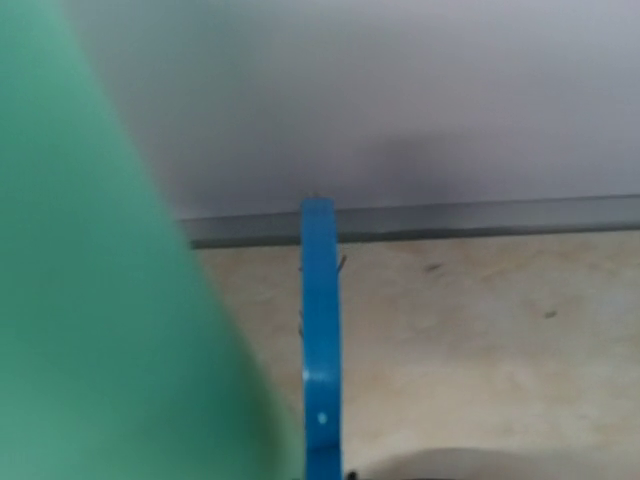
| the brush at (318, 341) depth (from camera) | 99 millimeters |
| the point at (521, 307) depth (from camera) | 285 millimeters |
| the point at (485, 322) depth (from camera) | 284 millimeters |
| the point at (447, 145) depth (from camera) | 309 millimeters |
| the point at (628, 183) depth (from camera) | 316 millimeters |
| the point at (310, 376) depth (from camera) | 97 millimeters |
